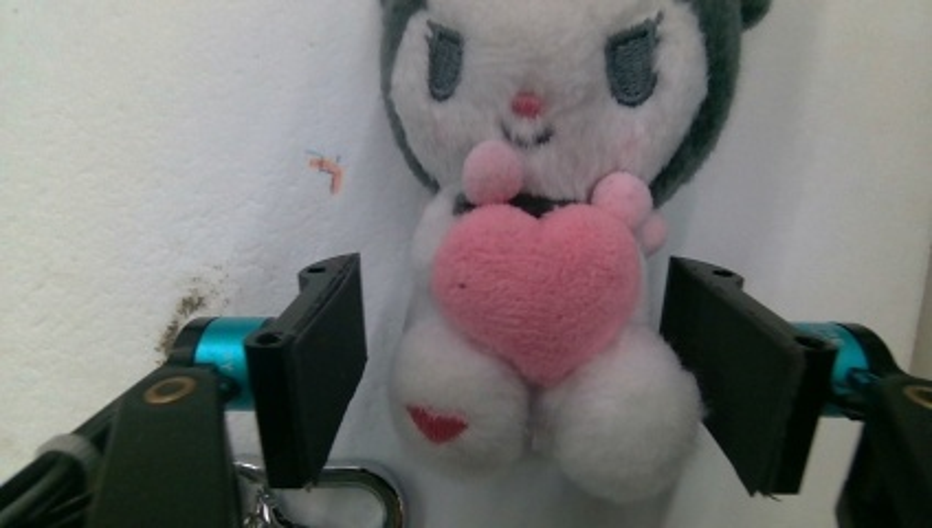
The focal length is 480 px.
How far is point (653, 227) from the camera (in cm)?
8.0
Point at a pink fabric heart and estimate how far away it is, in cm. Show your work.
Location: (535, 280)
Opposite edges: (461, 219), (619, 331)
Apparent size = √((619 − 461)² + (331 − 219)²) = 194 px
Actual size ≈ 2.7 cm
Distance = focal length × actual size / apparent size = 480 × 2.7 / 194 = 6.7 cm
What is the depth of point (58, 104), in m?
0.130
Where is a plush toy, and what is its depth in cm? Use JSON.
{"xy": [557, 97], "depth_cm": 7.1}
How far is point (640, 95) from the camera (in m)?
0.070
